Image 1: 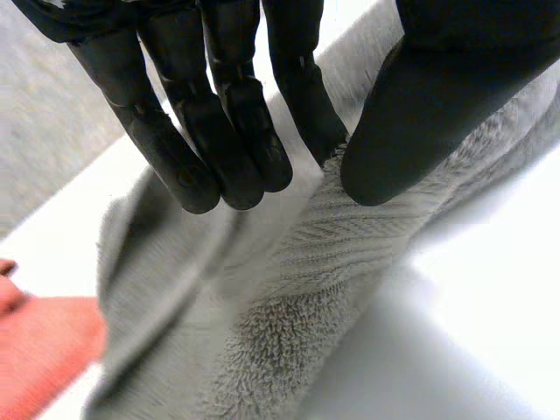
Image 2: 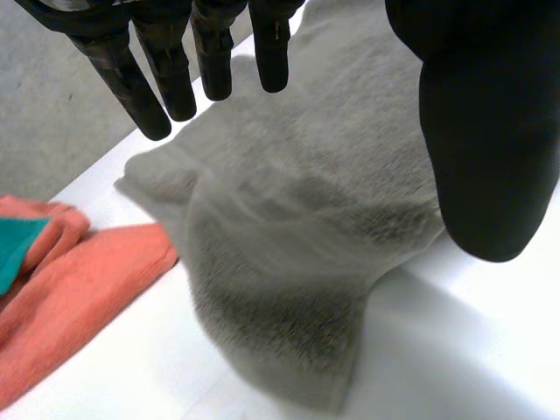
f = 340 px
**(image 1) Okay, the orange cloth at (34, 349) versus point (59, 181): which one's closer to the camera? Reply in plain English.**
Looks like the orange cloth at (34, 349).

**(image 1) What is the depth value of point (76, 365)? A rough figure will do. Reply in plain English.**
Close to 218 mm.

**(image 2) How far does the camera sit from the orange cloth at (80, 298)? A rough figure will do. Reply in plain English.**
273 mm, roughly.

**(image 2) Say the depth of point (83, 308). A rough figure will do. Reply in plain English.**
253 mm, roughly.

